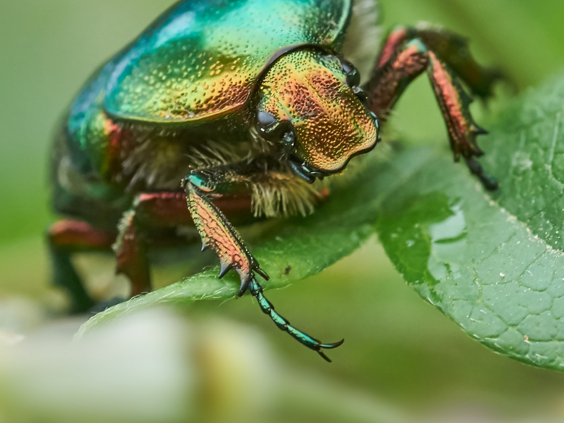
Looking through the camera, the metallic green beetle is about 0.042 meters away.
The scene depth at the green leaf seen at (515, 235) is 0.037 meters.
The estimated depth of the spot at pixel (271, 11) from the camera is 0.042 meters.
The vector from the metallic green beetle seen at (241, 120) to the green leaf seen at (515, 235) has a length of 0.010 meters.
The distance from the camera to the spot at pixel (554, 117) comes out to 0.039 meters.
